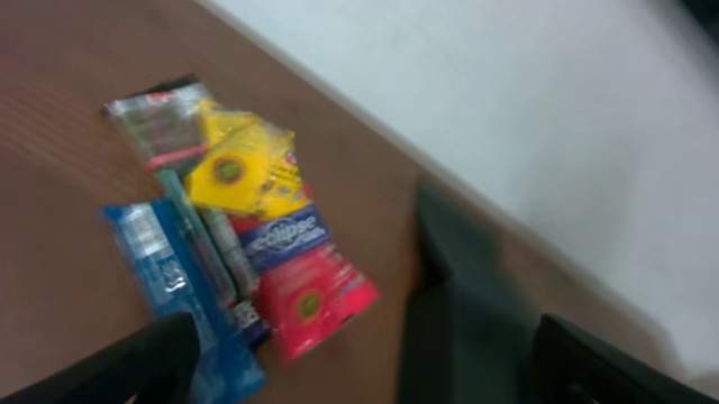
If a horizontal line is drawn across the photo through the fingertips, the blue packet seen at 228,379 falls below it.
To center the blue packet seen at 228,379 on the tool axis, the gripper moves 0.096 m to the left and 0.158 m down.
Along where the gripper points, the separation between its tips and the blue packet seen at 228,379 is 0.107 m.
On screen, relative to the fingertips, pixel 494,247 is higher.
